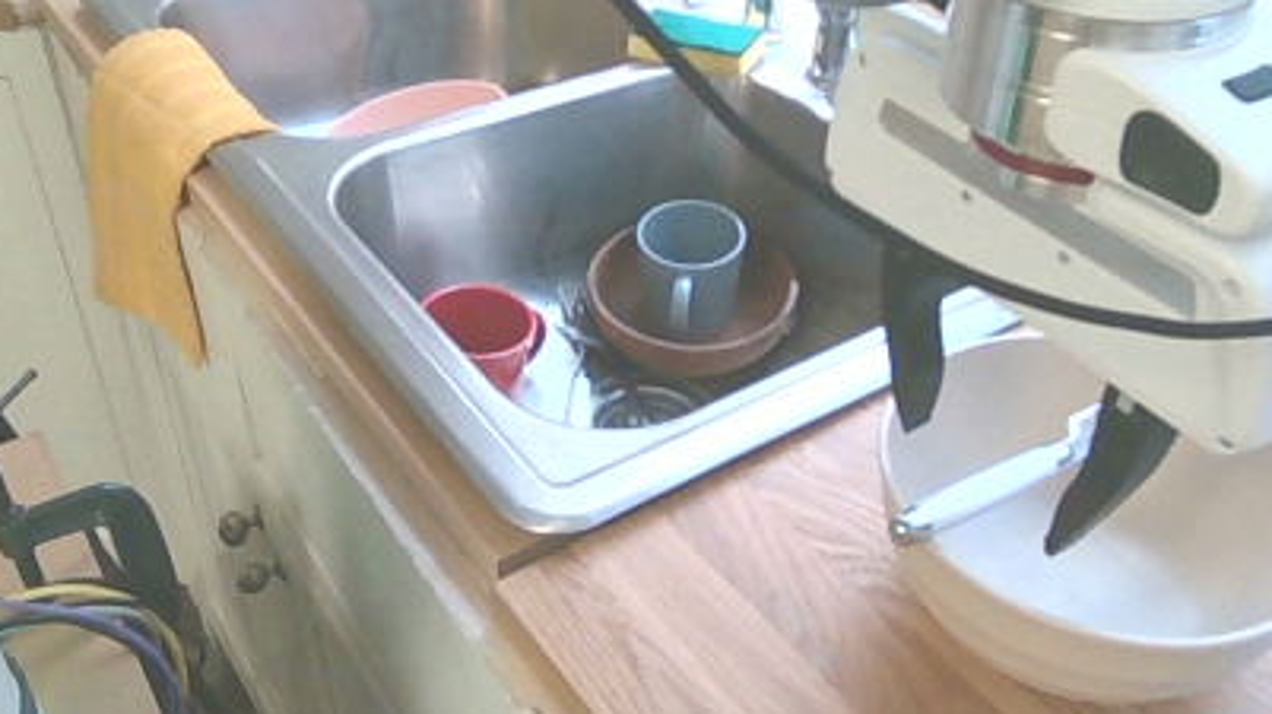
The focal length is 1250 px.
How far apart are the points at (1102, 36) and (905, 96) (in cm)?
11.1
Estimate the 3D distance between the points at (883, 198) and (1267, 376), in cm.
16.3
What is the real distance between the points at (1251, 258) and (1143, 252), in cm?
4.5
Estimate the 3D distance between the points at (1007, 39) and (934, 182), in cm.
9.4
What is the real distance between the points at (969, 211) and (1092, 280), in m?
0.055
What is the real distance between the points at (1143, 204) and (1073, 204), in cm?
4.1
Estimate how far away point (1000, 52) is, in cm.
37.3
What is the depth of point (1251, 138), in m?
0.336
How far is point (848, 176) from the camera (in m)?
0.500
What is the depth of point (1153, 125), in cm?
34.6
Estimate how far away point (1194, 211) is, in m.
0.346
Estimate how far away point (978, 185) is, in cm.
43.8
